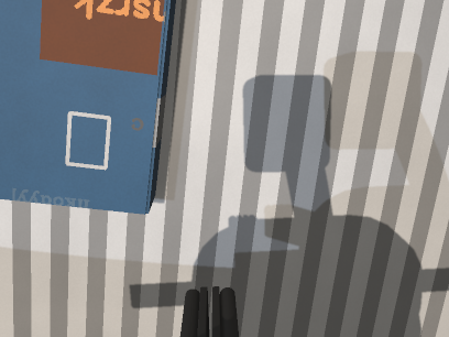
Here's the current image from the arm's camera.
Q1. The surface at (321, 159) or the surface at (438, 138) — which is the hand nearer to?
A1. The surface at (321, 159).

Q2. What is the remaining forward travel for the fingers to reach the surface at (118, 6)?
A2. About 0.048 m.

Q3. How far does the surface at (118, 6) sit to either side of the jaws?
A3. Left by 0.028 m.

